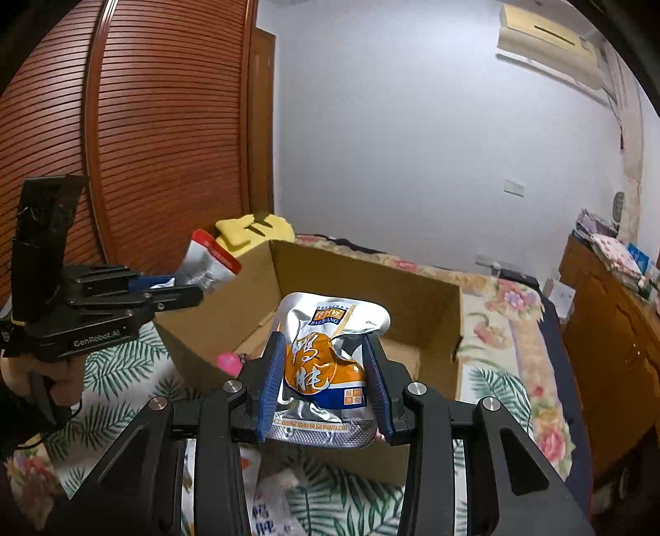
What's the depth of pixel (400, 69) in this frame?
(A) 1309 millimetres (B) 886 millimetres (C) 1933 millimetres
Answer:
A
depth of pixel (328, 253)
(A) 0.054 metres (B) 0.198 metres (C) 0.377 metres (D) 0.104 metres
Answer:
C
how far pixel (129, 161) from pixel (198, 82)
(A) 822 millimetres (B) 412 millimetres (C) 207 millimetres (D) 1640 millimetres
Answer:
B
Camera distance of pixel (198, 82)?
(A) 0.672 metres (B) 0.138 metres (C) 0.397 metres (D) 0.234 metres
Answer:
A
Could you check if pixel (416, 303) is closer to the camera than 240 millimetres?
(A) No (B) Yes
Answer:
A
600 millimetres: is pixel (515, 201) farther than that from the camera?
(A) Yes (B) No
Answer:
A
